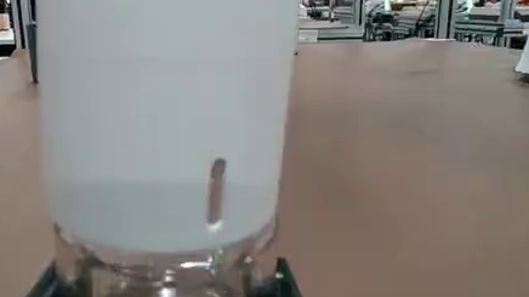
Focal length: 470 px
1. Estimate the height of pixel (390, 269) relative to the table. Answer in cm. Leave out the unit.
0
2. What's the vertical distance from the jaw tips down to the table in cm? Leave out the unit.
4
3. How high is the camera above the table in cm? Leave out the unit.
13
